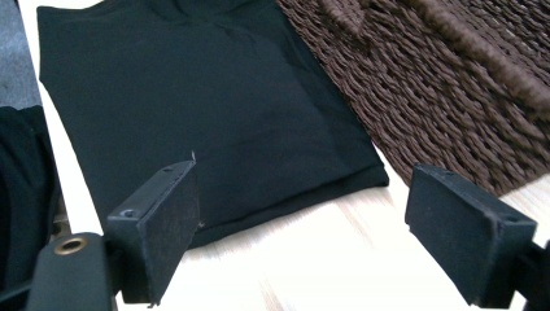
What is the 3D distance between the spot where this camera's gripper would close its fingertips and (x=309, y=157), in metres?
0.100

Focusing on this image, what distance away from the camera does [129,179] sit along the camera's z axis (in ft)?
0.629

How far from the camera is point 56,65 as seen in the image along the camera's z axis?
0.774 ft

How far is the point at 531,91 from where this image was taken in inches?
5.22

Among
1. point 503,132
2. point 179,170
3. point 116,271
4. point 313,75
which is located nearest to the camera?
point 116,271

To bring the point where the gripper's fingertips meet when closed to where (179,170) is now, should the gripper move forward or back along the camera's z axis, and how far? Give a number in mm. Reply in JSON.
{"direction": "back", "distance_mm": 23}

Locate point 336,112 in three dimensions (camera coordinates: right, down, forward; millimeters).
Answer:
(52, -36, 235)

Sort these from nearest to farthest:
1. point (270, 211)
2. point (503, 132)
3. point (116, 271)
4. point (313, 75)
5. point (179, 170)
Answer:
1. point (116, 271)
2. point (179, 170)
3. point (503, 132)
4. point (270, 211)
5. point (313, 75)

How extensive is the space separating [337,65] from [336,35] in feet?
0.086

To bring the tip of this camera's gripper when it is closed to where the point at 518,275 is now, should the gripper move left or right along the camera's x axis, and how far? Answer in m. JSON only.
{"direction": "right", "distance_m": 0.046}

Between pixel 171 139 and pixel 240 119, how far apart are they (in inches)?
2.07

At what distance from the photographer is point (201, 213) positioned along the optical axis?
184 millimetres

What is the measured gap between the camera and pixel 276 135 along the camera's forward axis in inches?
8.39

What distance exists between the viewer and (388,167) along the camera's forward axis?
9.50 inches

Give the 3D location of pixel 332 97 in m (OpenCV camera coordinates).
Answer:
(0.051, -0.050, 0.245)

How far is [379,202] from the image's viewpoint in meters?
0.225

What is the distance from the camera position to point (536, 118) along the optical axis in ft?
0.445

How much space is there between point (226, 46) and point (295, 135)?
0.356 feet

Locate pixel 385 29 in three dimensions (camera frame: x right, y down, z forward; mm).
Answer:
(77, -87, 194)

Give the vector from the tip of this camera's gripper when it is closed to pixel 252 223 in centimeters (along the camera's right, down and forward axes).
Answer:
(-2.4, 4.0, 8.0)

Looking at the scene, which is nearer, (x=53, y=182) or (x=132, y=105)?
(x=132, y=105)

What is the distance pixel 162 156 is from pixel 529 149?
0.718ft

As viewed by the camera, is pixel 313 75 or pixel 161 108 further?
pixel 313 75

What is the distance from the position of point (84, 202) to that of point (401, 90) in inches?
9.43

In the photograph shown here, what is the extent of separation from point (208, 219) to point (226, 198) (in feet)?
0.059

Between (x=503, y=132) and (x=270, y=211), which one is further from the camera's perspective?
(x=270, y=211)

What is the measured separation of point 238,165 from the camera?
0.201 metres
